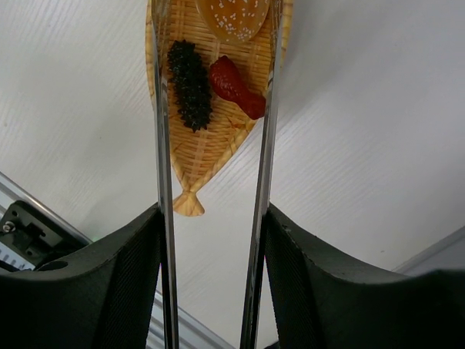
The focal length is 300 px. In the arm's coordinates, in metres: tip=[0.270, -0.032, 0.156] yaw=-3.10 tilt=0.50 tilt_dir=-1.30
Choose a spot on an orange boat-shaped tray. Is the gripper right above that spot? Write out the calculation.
Orange boat-shaped tray: at (199, 152)
Spot straight below the gripper: (229, 142)
Error right in the picture ≈ -0.027 m
Error up in the picture ≈ -0.014 m
Picture right, in the arm's axes = (cos(yaw), sin(yaw)) = (cos(-3.10), sin(-3.10)) = (-0.999, -0.042)
Picture up, in the arm's axes = (-sin(yaw), cos(yaw)) = (0.042, -0.999)
Move = error right × picture right + error up × picture up = -0.027 × (-0.999, -0.042) + (-0.014) × (0.042, -0.999) = (0.026, 0.015) m
Goal = tip + move = (0.270, -0.032) + (0.026, 0.015) = (0.296, -0.017) m
Distance to move = √(0.026² + 0.015²) = 0.030 m
Lined up (within 0.02 m)? 0.030 ≥ 0.02, so no
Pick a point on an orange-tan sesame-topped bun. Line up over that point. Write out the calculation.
Orange-tan sesame-topped bun: at (232, 5)
Spot straight below the gripper: (229, 142)
Error right in the picture ≈ 0.000 m
Error up in the picture ≈ 0.098 m
Picture right, in the arm's axes = (cos(yaw), sin(yaw)) = (cos(-3.10), sin(-3.10)) = (-0.999, -0.042)
Picture up, in the arm's axes = (-sin(yaw), cos(yaw)) = (0.042, -0.999)
Move = error right × picture right + error up × picture up = 0.000 × (-0.999, -0.042) + 0.098 × (0.042, -0.999) = (0.004, -0.098) m
Goal = tip + move = (0.270, -0.032) + (0.004, -0.098) = (0.274, -0.130) m
Distance to move = √(0.004² + (-0.098)²) = 0.098 m
Lined up to begin with (within 0.02 m)? 0.098 ≥ 0.02, so no
